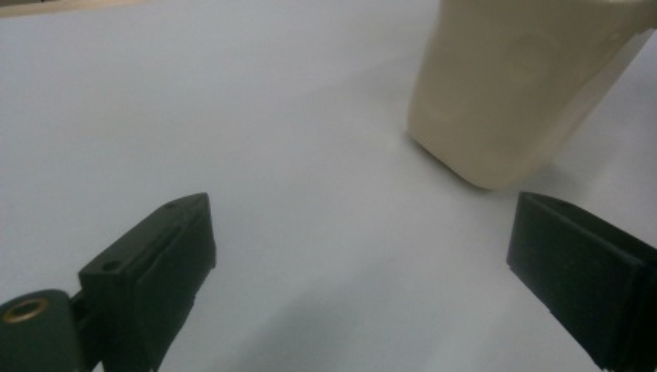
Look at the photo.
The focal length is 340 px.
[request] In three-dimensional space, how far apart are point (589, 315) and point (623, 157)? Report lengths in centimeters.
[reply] ~23.8 cm
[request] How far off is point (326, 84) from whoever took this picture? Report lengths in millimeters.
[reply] ~271 mm
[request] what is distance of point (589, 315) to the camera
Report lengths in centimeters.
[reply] ~6.8 cm
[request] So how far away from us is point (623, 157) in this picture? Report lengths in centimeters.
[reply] ~23.9 cm
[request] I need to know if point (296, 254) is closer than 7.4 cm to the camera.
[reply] no
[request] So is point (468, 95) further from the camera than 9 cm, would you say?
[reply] yes
